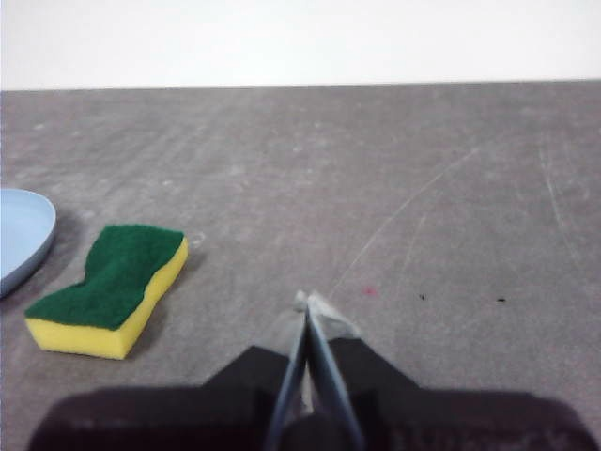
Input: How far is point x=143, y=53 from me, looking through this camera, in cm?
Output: 75.8 centimeters.
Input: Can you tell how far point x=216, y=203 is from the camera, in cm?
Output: Approximately 42.7 centimeters.
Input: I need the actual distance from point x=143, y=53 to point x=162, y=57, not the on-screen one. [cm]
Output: Around 3.6 centimeters.
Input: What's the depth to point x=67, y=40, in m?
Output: 0.759 meters or so.
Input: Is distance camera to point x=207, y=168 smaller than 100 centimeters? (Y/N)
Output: Y.
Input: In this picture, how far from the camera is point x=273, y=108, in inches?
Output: It's 26.0 inches away.
